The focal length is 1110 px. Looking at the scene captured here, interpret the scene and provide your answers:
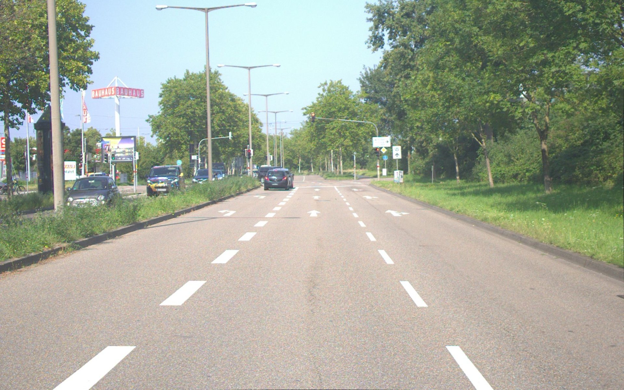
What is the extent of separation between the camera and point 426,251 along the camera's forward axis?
873 inches

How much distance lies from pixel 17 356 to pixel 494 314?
545cm

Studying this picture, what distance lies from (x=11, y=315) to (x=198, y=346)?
10.0 feet

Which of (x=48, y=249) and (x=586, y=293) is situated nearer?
(x=586, y=293)

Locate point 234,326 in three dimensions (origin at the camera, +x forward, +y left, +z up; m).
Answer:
(11.43, 0.78, -1.38)

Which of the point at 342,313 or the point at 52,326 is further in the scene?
the point at 342,313

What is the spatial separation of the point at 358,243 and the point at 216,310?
11737mm

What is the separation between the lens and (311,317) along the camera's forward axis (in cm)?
1224

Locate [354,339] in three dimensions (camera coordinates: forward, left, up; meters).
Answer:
(10.66, -0.43, -1.41)

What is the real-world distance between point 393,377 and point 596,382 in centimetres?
155

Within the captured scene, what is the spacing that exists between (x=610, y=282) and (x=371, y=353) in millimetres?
7327

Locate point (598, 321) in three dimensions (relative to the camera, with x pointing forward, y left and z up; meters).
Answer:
(11.83, -3.07, -1.38)

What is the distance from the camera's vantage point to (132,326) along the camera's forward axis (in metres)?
11.4

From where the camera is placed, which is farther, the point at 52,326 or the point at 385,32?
the point at 385,32

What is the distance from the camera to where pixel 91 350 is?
983 cm

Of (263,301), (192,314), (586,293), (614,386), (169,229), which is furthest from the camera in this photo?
(169,229)

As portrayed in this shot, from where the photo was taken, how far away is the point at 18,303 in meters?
13.2

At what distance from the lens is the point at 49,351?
31.9 feet

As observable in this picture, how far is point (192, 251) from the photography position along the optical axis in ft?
71.3

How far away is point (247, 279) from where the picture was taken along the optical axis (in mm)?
16351

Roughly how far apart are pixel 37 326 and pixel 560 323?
5431 mm

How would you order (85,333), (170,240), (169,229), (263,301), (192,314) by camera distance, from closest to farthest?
(85,333), (192,314), (263,301), (170,240), (169,229)

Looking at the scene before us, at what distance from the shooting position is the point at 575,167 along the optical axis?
161 feet
